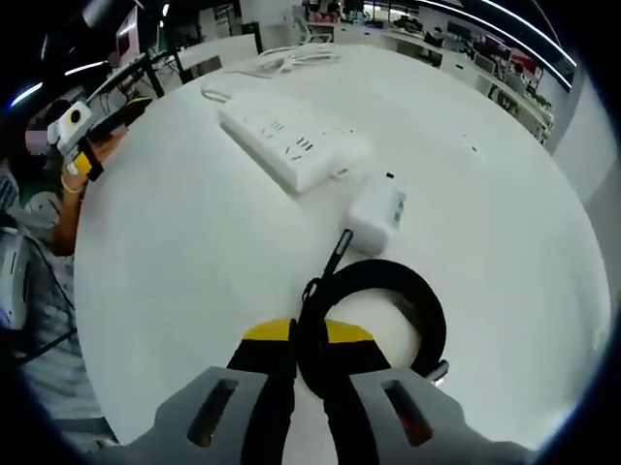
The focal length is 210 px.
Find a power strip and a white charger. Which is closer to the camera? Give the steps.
Power strip: at (292, 143), depth ~ 17.1 cm
White charger: at (375, 215), depth ~ 12.5 cm
Compare the depths: 12.5 < 17.1
Answer: white charger
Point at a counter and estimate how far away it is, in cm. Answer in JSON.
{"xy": [194, 252], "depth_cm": 15.4}
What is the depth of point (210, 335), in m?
0.12
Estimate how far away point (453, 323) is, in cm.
11.5
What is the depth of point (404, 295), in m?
0.12
